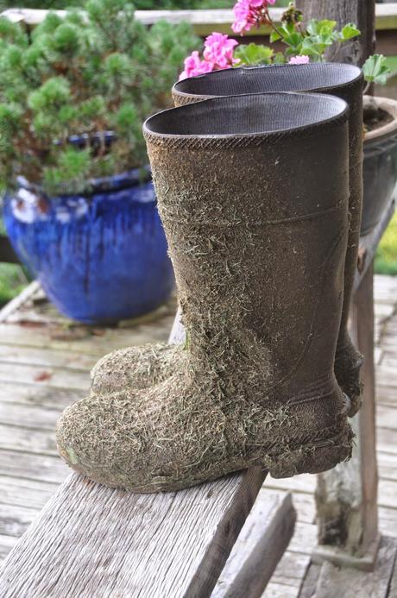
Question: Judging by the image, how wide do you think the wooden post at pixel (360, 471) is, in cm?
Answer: About 8.6 centimetres, judging by the image.

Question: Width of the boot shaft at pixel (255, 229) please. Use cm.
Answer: Around 15.7 centimetres across.

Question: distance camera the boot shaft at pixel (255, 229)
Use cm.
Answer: The boot shaft at pixel (255, 229) sits about 106.7 centimetres away.

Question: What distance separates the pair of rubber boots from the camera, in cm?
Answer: Estimated at 109.2 centimetres.

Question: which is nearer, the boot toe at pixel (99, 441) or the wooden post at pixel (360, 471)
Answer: The boot toe is nearer the lens.

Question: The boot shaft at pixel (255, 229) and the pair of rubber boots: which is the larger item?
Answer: bigger is the pair of rubber boots

